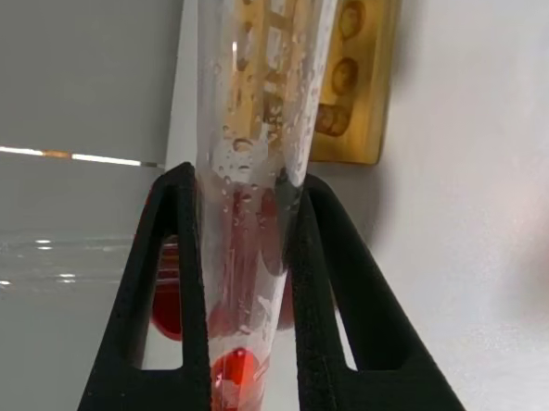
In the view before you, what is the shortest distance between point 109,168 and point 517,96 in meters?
0.303

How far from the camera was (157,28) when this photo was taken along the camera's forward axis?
18.57 inches

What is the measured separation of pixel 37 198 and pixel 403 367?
1.295 feet

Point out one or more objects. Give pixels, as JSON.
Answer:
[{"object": "orange-red liquid", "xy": [236, 405]}]

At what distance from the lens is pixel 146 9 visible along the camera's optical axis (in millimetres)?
464

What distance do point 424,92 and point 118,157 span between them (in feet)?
0.840

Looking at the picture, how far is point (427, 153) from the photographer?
296mm

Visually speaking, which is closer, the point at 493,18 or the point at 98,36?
the point at 493,18

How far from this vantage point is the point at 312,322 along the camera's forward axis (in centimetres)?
9.3

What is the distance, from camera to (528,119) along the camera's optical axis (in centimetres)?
26.2

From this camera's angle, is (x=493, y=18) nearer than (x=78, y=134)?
Yes

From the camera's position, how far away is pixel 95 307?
1.528 ft

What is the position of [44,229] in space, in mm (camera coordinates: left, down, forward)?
(173, 18, 433)

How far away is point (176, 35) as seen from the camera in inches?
19.04

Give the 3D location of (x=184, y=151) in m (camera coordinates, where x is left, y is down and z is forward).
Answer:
(0.071, -0.042, 0.462)

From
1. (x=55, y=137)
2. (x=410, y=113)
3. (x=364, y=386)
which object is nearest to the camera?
(x=364, y=386)

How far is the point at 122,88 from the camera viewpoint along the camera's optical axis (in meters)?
0.459

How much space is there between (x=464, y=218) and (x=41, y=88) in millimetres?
303
